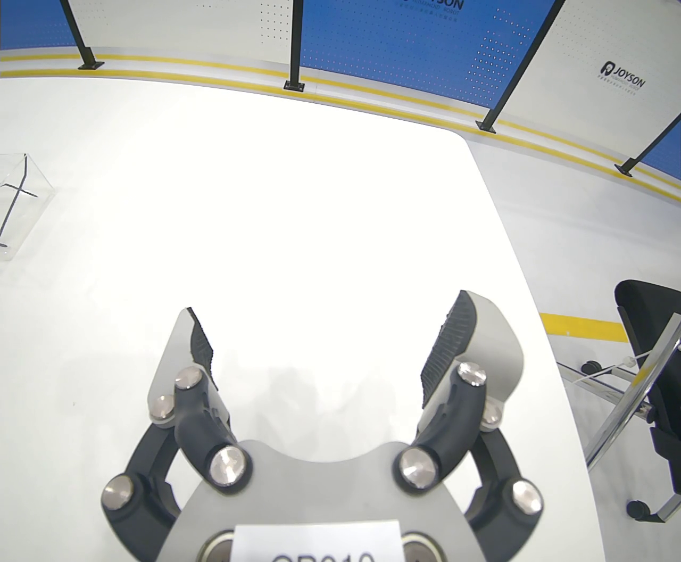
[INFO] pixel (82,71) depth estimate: 5ft
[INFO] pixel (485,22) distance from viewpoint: 5ft
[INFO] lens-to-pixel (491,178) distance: 5ft
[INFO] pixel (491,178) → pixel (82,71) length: 9ft
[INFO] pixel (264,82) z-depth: 5ft
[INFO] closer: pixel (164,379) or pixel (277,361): pixel (164,379)
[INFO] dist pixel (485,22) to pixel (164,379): 7ft
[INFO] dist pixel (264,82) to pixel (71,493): 7ft
